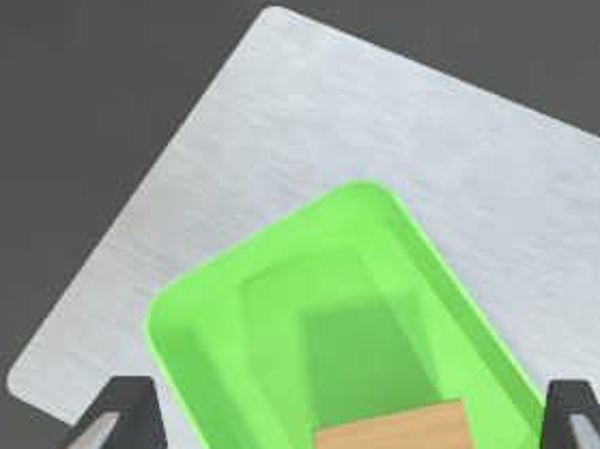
Operator: What depth does the camera see the surface at column 456, row 361 at? (in centimeters) Leave out the unit.
Robot: 27.7
Operator: Which sits closer to the camera, the surface at column 360, row 394 or the surface at column 203, row 248, in this frame?
Robot: surface at column 360, row 394
Operator: Checking: how far is the surface at column 203, row 248 from the bin at column 349, row 353? (in centimeters) Leave out the unit.
Robot: 10.2
Operator: Please compare the bin at column 349, row 353 and the surface at column 89, row 175 and say which is nearer to the camera.
Robot: bin at column 349, row 353
Operator: how far away is the surface at column 293, row 327 from the camera in this shot
(in centimeters) Leave out the unit.
Robot: 29.8
